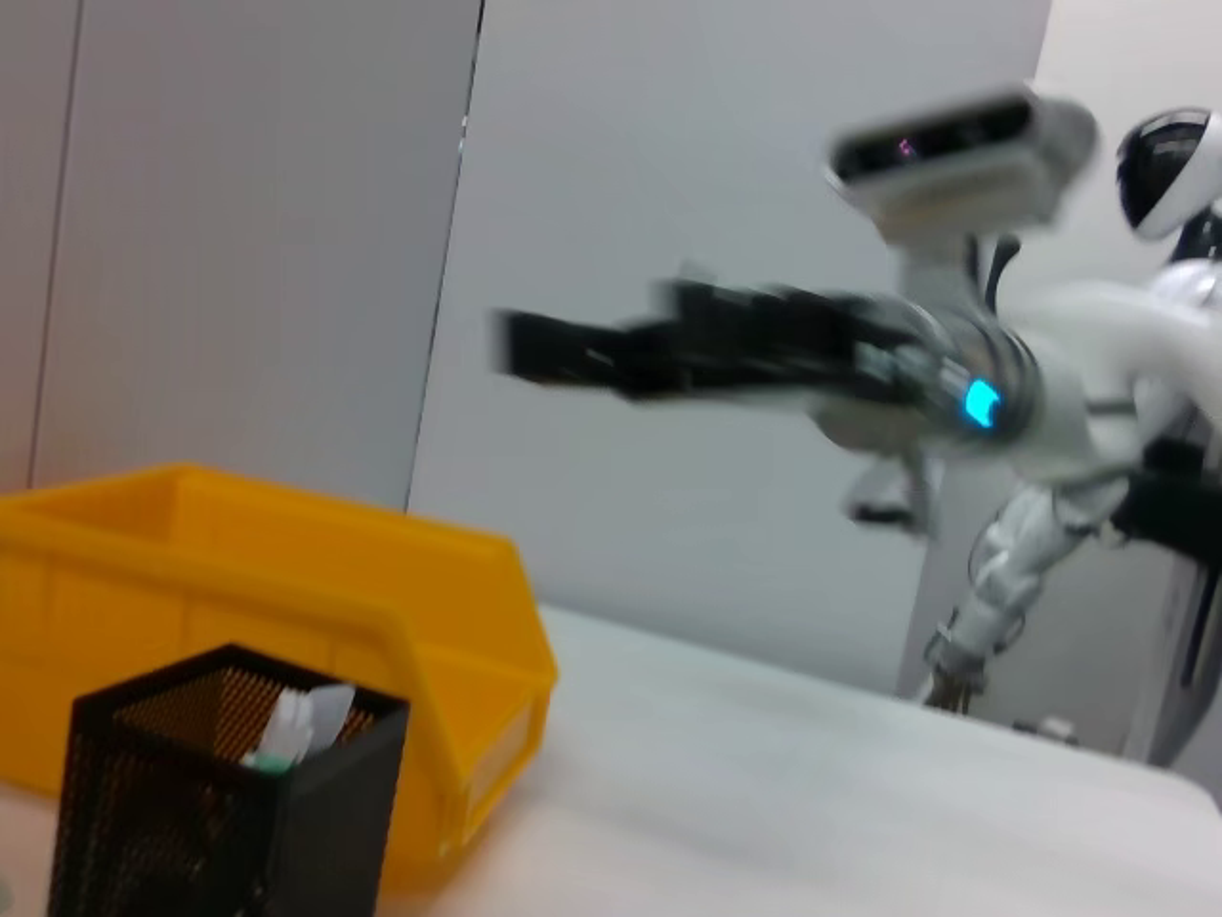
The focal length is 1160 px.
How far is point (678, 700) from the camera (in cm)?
73.6
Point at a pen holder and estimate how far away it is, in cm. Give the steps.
Position in the image: (176, 830)
Endpoints: (65, 781), (396, 781)
Size in the image = 396 - 65 = 331 px
Real size: about 9.5 cm
Depth = focal length * real size / size in the image = 1160 * 9.5 / 331 = 33.3 cm
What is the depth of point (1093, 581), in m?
2.472
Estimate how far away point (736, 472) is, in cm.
87.9
